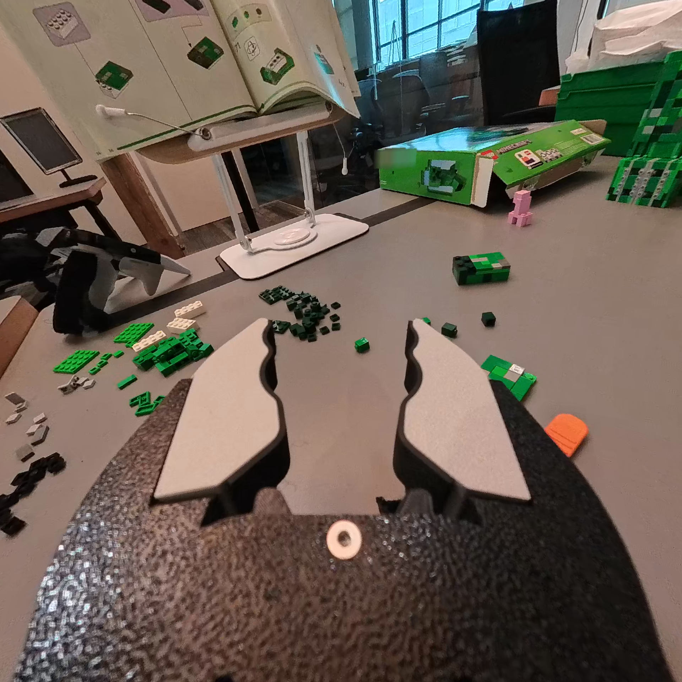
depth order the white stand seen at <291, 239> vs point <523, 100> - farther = point <523, 100>
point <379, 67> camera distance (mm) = 4929
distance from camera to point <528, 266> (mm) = 304
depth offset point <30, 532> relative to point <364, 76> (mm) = -4800
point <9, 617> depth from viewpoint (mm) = 143
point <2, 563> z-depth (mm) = 164
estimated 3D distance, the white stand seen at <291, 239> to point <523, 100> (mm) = 1405
